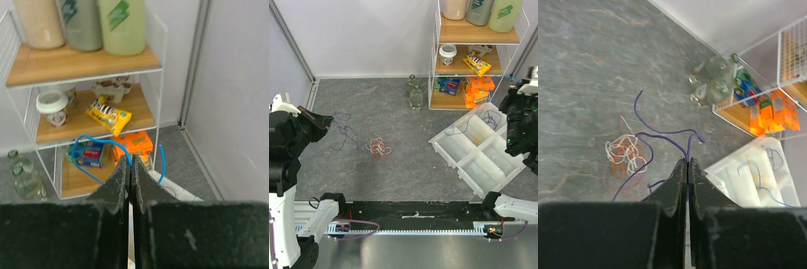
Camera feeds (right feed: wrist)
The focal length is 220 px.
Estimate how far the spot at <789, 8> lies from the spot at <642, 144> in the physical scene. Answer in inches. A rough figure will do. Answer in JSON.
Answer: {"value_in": 23}
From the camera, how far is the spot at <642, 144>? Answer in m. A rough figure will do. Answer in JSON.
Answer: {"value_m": 0.56}
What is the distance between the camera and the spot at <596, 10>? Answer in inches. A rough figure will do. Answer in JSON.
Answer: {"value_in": 22}
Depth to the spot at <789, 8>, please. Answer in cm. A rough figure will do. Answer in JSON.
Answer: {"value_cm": 61}
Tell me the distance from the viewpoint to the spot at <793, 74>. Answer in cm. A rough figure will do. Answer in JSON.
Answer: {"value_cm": 55}
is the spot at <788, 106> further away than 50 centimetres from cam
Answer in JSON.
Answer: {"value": true}
